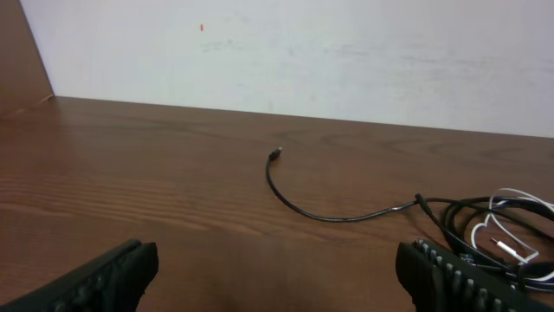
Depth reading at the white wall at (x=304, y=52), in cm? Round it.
From the look of it, the white wall at (x=304, y=52) is 56 cm from the camera.

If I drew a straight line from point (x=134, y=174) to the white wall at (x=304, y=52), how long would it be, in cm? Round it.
The white wall at (x=304, y=52) lies at a distance from point (x=134, y=174) of about 38 cm.

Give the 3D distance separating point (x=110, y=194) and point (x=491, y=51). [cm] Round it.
The Euclidean distance from point (x=110, y=194) to point (x=491, y=51) measures 70 cm.

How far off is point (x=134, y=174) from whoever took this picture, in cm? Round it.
Looking through the camera, point (x=134, y=174) is about 41 cm away.

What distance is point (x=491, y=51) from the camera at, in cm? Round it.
The camera's distance to point (x=491, y=51) comes out to 53 cm.

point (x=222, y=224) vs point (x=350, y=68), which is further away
Comparing point (x=350, y=68) and point (x=222, y=224), the more distant object is point (x=350, y=68).

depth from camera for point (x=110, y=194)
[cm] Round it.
Relative to the camera, point (x=110, y=194) sits at a depth of 37 cm.

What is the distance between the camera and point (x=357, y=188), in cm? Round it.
In camera coordinates, point (x=357, y=188) has a depth of 41 cm.

